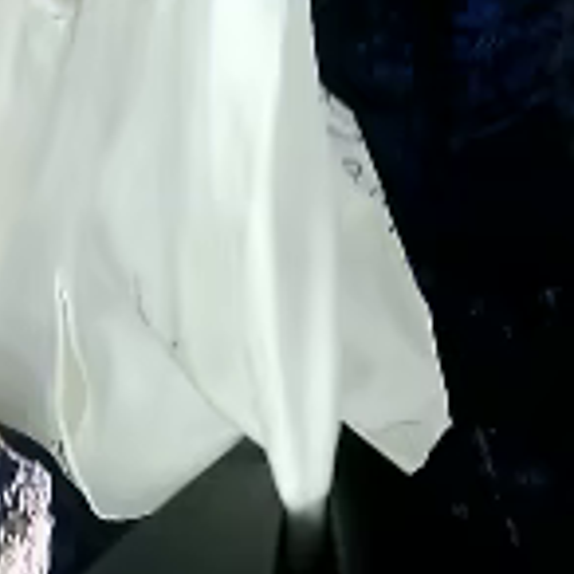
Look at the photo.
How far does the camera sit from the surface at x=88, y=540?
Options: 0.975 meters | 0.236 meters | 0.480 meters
0.480 meters
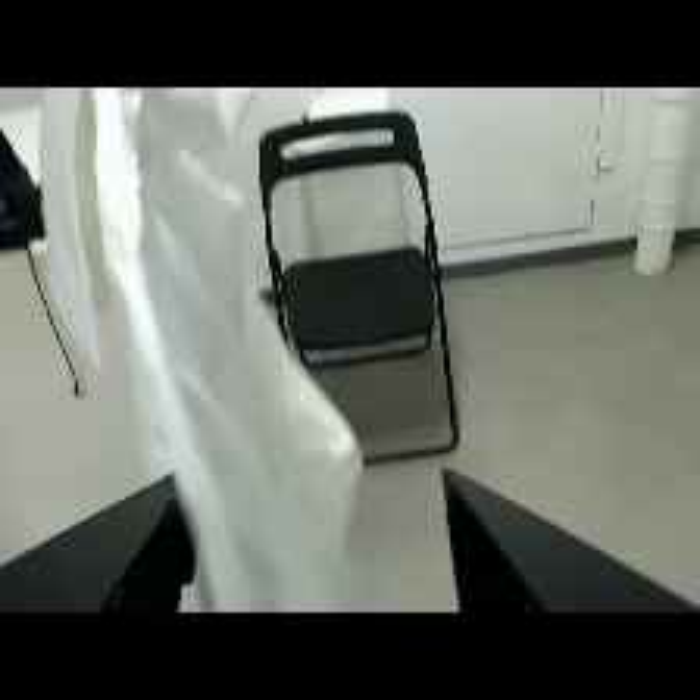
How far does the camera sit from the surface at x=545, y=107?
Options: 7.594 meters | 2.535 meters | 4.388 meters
2.535 meters
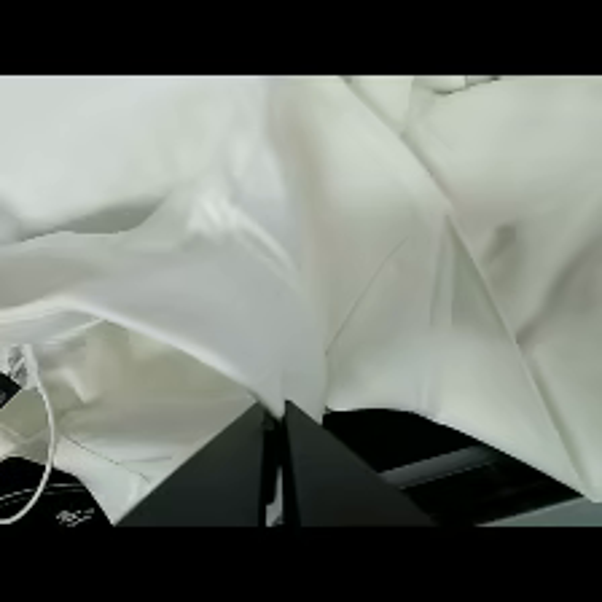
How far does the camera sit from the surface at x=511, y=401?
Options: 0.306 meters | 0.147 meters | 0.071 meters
0.306 meters
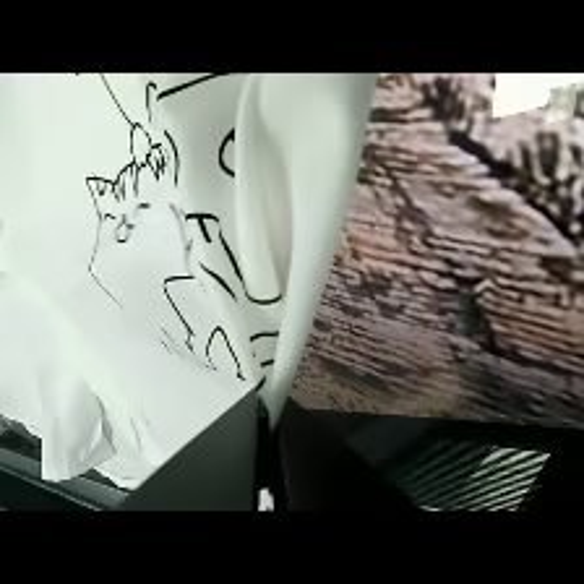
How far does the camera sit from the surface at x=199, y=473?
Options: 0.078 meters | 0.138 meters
0.138 meters
